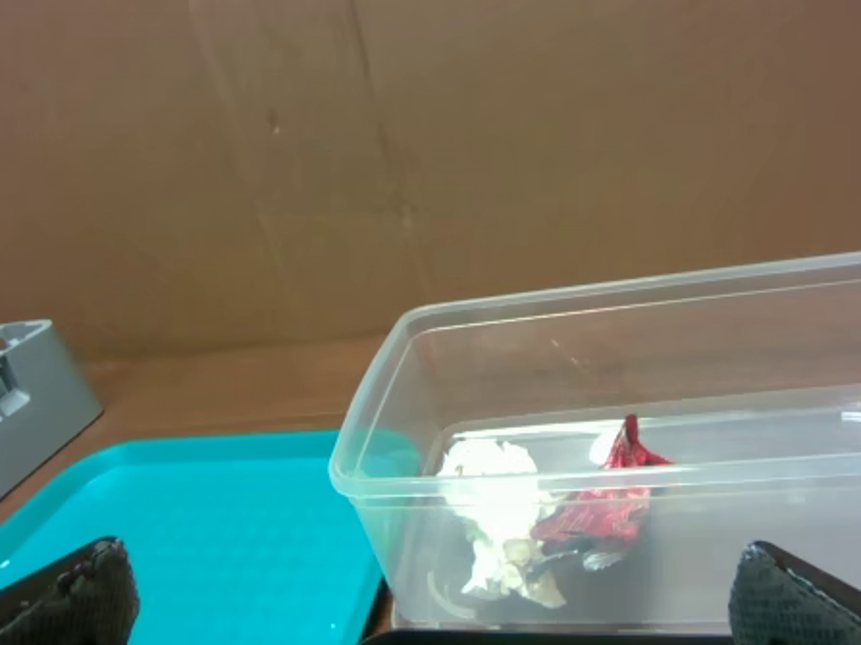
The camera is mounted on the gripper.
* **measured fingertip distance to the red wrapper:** 17.7 cm
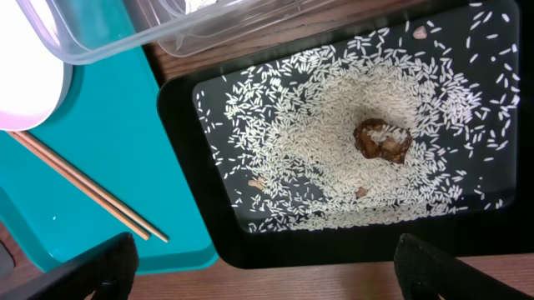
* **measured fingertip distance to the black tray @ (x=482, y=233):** 22.4 cm
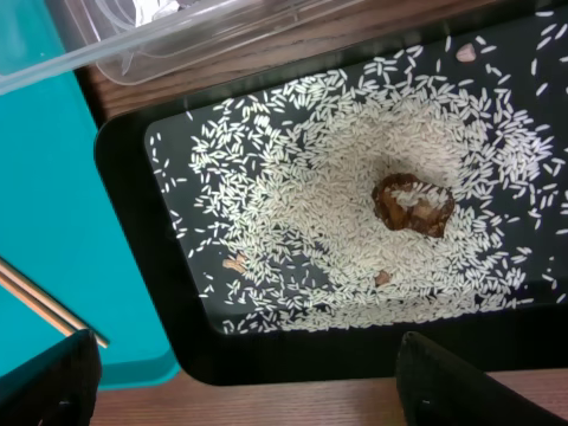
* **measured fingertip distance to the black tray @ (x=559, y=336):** 22.5 cm
